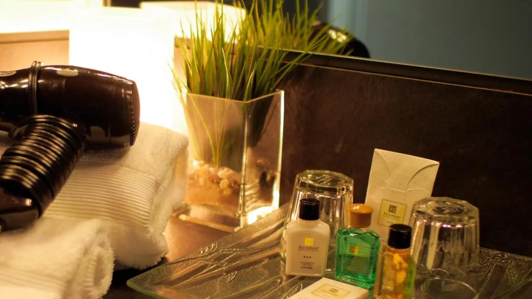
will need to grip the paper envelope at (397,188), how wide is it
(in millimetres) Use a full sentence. To grasp the paper envelope at (397,188), the gripper must open about 63 mm.
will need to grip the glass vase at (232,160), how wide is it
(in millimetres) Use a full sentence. To grasp the glass vase at (232,160), the gripper must open about 97 mm.
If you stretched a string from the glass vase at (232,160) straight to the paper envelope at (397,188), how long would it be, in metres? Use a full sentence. The vector from the glass vase at (232,160) to the paper envelope at (397,188) has a length of 0.174 m.
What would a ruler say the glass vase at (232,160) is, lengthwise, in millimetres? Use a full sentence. At full length, the glass vase at (232,160) measures close to 137 mm.
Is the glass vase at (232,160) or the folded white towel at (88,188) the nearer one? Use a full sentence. In this photo, of the glass vase at (232,160) and the folded white towel at (88,188), the one closer to the camera is the folded white towel.
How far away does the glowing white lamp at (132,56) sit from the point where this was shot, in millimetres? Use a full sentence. In this image, the depth of the glowing white lamp at (132,56) is roughly 1167 mm.
